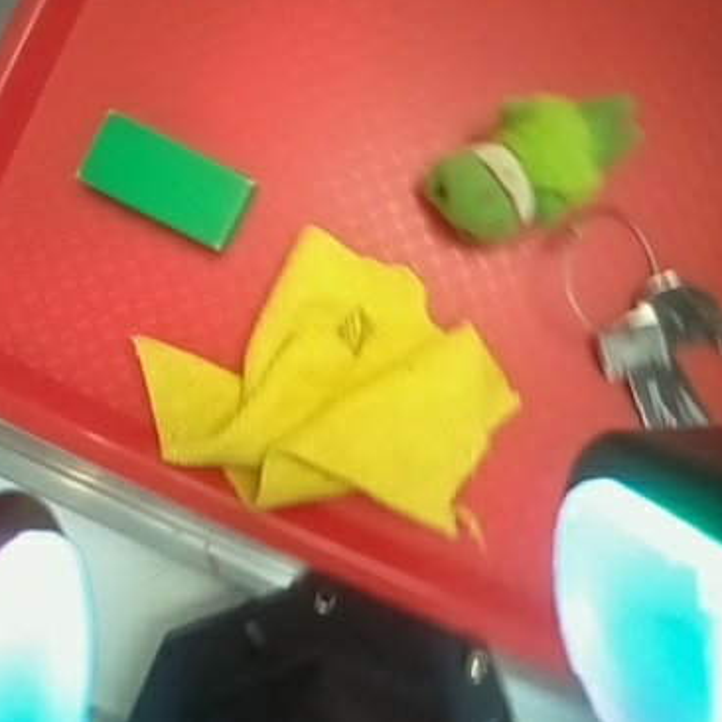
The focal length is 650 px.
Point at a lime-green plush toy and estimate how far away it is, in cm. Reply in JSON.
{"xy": [543, 164], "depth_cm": 21.6}
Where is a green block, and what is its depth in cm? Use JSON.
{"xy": [135, 164], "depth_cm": 23.7}
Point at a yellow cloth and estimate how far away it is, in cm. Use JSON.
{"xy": [363, 399], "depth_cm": 22.5}
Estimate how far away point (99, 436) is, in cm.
23.5
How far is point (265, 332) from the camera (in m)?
0.23
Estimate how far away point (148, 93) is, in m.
0.25
